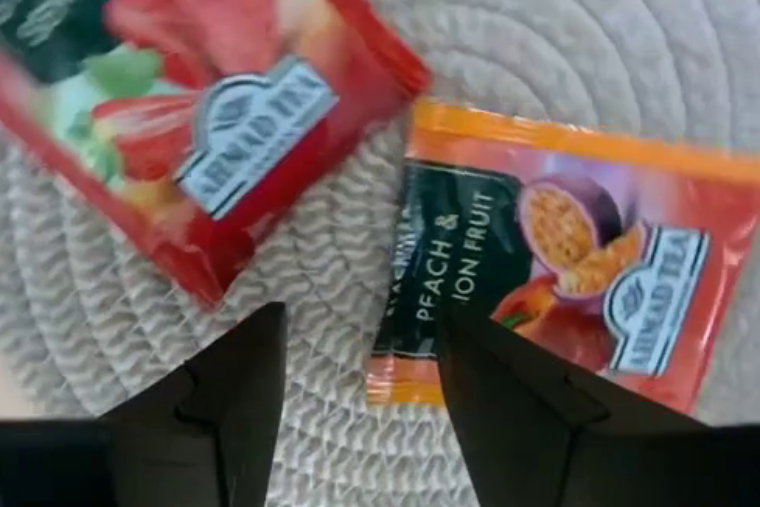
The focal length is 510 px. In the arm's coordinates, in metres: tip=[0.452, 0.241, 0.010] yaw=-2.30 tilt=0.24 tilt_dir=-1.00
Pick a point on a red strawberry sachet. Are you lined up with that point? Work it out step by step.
Red strawberry sachet: at (188, 75)
Spot straight below the gripper: (365, 326)
Offset right in the image ~ -0.034 m
Offset up in the image ~ 0.050 m
Image right, in the arm's axes = (cos(yaw), sin(yaw)) = (cos(-2.30), sin(-2.30)) = (-0.666, -0.746)
Image up, in the arm's axes = (-sin(yaw), cos(yaw)) = (0.746, -0.666)
Move = offset right * image right + offset up * image up = -0.034 * (-0.666, -0.746) + 0.050 * (0.746, -0.666) = (0.060, -0.008) m
New position = tip + move = (0.452, 0.241) + (0.060, -0.008) = (0.512, 0.233) m
Length of the move = sqrt(0.060**2 + (-0.008)**2) = 0.061 m
Lined up (within 0.02 m)? 0.061 >= 0.02, so no
